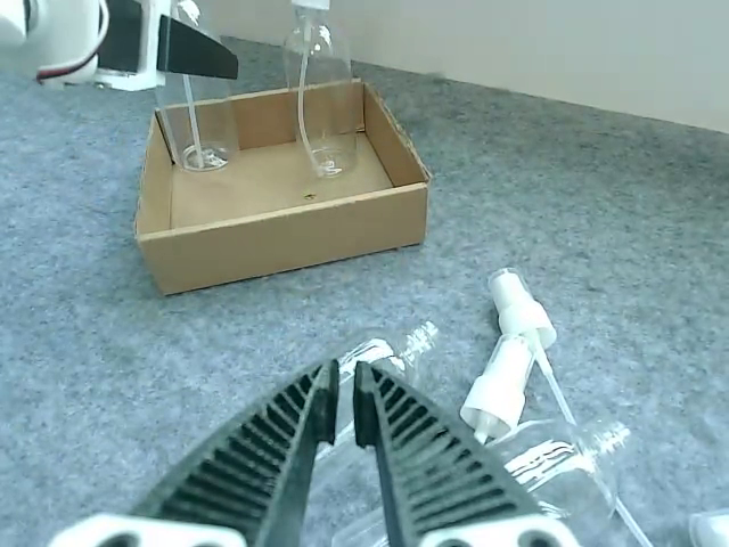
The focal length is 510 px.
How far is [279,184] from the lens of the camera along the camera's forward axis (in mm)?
356

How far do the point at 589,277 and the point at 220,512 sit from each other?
0.246 metres

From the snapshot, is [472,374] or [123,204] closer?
[472,374]

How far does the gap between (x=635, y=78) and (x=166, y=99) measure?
0.334m

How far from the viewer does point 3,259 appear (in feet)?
1.030

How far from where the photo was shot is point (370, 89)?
36.9 cm

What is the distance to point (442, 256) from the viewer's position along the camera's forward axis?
29.7 cm

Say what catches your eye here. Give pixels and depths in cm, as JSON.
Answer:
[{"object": "topless bottle", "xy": [393, 347], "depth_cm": 23.0}, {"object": "cardboard box", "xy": [284, 243], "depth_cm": 27.7}]

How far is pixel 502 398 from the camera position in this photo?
8.17 inches

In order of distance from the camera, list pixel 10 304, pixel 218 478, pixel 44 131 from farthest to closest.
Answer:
pixel 44 131 > pixel 10 304 > pixel 218 478

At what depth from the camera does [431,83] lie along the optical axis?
464 millimetres

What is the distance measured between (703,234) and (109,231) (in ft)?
1.189

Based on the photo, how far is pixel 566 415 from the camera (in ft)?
0.717

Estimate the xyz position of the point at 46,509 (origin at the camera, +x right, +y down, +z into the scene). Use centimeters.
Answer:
(-13.0, 9.2, 20.0)

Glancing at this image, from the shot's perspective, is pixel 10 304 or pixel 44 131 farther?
pixel 44 131

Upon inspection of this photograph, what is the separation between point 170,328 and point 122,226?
10.7cm

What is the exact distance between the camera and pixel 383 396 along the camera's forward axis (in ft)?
0.389

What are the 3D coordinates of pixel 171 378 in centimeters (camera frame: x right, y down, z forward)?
(-9.7, 4.9, 24.3)
